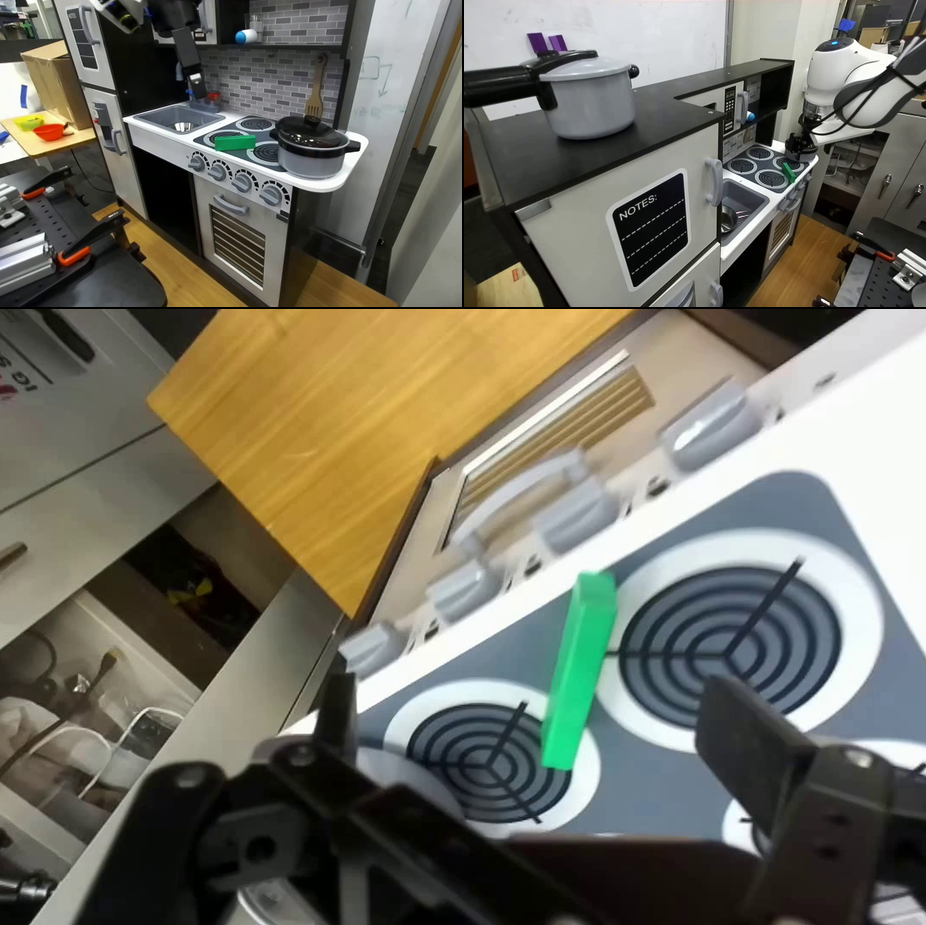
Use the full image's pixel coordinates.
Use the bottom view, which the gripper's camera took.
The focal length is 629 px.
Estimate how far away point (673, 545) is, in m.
0.26
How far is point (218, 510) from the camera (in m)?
1.11
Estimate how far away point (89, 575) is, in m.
0.76
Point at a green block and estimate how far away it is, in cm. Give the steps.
Pixel: (578, 676)
Edges: (555, 665), (599, 675)
Size in pixels = √((599 - 555)² + (675 - 665)²) = 45 px
True size ≈ 1.9 cm
Distance from the camera = focal length · true size / size in pixels = 629 · 1.9 / 45 = 26.6 cm
